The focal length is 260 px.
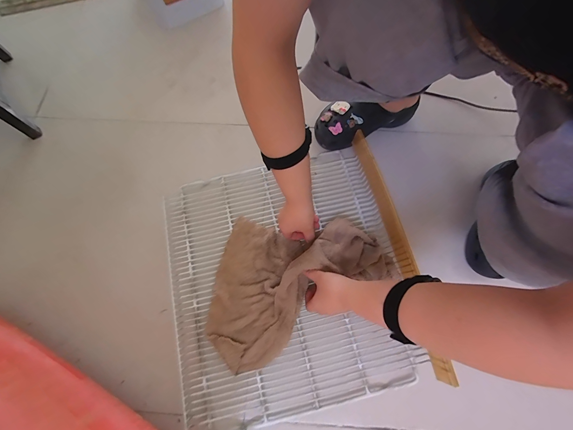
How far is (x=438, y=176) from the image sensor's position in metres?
0.640

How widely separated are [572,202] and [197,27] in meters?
0.880

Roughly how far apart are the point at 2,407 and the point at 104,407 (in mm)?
121

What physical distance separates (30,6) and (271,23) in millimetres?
999

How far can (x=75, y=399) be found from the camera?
36.7 centimetres

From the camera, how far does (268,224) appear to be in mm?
549

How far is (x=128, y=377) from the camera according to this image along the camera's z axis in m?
0.481

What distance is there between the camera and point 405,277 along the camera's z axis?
0.477 m

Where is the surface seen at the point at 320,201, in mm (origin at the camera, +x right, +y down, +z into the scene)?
(73, -28, 570)

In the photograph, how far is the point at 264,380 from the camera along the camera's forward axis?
1.513ft

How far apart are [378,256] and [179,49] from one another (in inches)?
28.81

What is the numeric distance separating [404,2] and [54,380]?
613 millimetres

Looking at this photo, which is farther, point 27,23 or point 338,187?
point 27,23

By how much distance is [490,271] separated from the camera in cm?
49.5

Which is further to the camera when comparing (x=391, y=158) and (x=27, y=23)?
(x=27, y=23)

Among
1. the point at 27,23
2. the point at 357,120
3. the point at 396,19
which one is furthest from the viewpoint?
the point at 27,23

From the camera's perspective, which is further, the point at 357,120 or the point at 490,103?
the point at 490,103

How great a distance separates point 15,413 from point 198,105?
0.623m

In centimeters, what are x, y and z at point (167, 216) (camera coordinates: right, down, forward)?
(-24.7, 0.4, 55.2)

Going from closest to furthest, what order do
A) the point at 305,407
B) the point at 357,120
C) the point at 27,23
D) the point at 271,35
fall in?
the point at 271,35 < the point at 305,407 < the point at 357,120 < the point at 27,23

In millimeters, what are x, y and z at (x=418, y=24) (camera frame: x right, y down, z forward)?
(113, -163, 227)

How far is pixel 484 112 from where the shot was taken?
60.0cm

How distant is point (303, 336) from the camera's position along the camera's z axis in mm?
480
